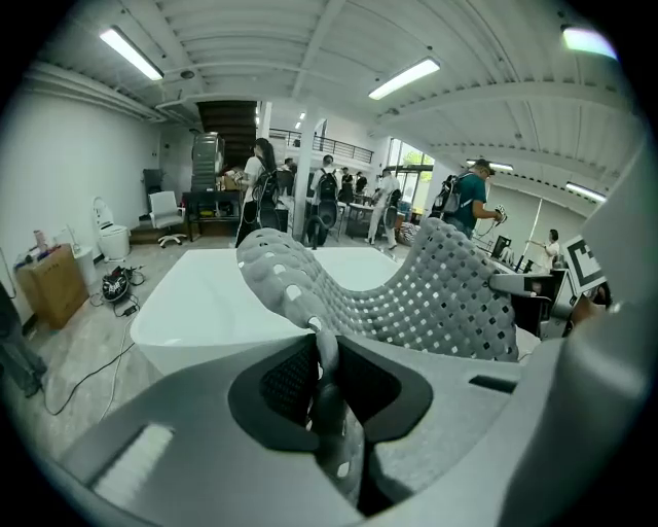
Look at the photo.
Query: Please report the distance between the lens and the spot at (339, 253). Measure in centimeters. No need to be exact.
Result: around 115 cm
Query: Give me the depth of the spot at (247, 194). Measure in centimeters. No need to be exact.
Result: around 160 cm
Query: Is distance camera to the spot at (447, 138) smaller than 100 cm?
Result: no
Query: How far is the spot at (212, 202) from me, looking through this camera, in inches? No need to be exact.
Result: around 85 in
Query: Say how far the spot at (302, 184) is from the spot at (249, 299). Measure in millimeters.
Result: around 2785 mm
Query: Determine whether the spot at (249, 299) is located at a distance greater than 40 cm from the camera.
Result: yes
